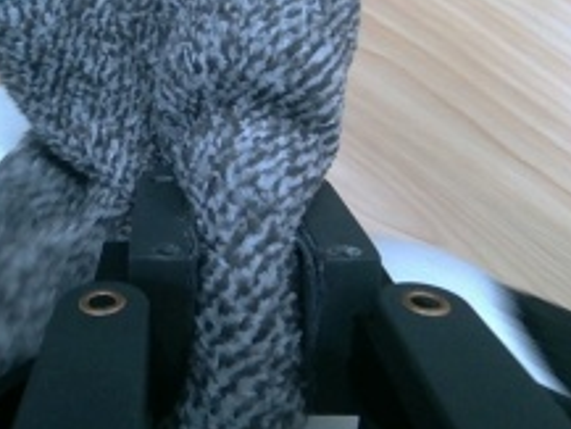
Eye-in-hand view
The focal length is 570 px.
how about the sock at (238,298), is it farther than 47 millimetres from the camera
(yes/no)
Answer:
yes
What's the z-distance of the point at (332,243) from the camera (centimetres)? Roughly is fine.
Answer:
~8 centimetres
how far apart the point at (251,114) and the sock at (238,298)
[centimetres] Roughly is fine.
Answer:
~3 centimetres
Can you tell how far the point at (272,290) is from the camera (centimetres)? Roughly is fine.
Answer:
~8 centimetres
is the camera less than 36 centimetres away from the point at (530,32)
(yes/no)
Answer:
yes
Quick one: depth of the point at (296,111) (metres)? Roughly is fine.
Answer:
~0.09 metres
